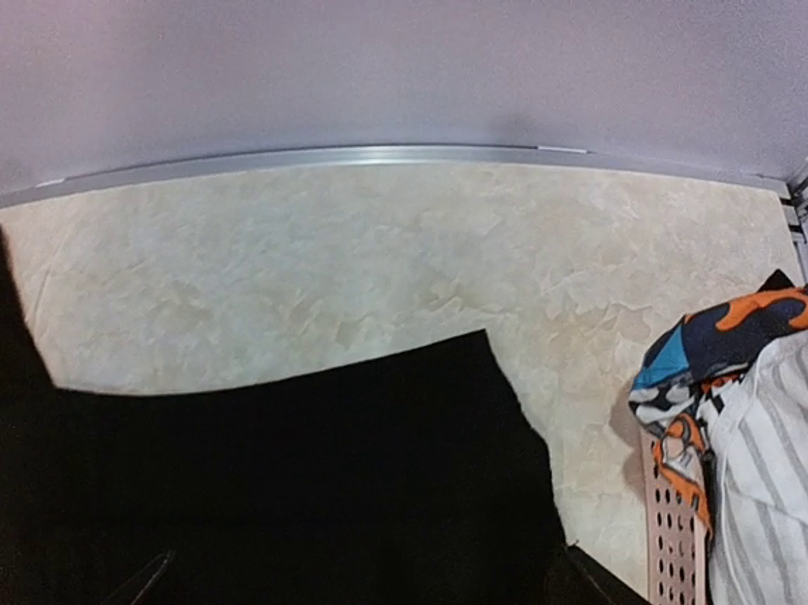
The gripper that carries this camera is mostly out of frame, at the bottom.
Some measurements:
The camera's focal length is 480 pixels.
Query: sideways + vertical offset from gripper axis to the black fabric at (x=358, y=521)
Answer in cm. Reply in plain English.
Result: The sideways and vertical offset from the gripper's axis to the black fabric at (x=358, y=521) is 0.3 cm left and 13.7 cm down.
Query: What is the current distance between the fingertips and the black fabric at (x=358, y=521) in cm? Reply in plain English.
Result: From the fingertips, the distance to the black fabric at (x=358, y=521) comes to 20.2 cm.
